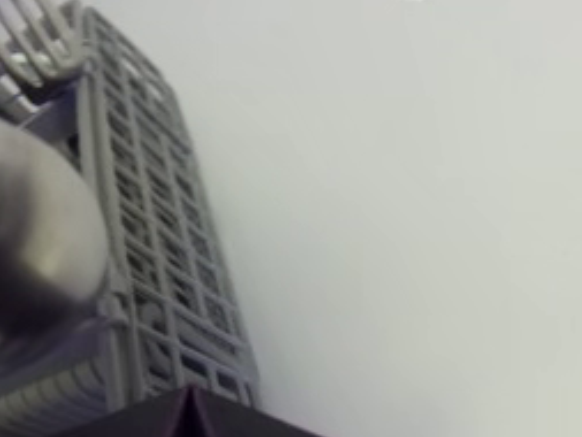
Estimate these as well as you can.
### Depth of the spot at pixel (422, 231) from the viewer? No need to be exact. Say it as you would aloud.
Two hundred twenty-nine millimetres

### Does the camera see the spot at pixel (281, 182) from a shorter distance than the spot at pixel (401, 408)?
No

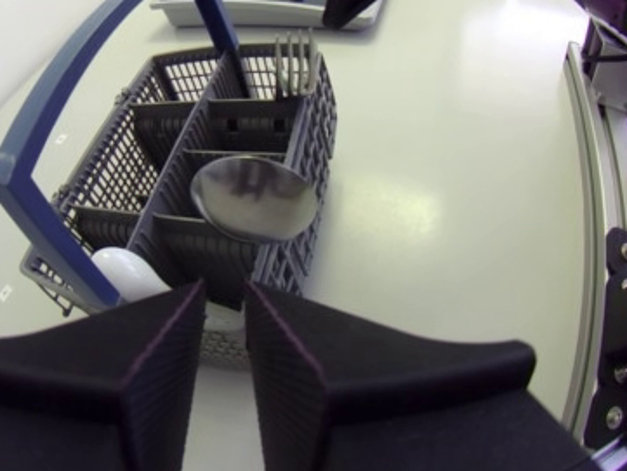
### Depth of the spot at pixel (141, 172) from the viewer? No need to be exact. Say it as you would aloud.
Two hundred eighty-eight millimetres

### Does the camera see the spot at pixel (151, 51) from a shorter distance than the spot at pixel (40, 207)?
No

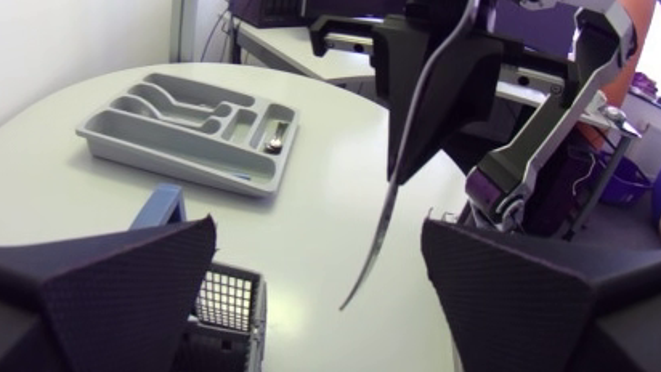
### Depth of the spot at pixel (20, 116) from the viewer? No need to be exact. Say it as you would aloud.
Five hundred sixty millimetres

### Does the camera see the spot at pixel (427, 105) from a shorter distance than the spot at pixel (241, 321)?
Yes

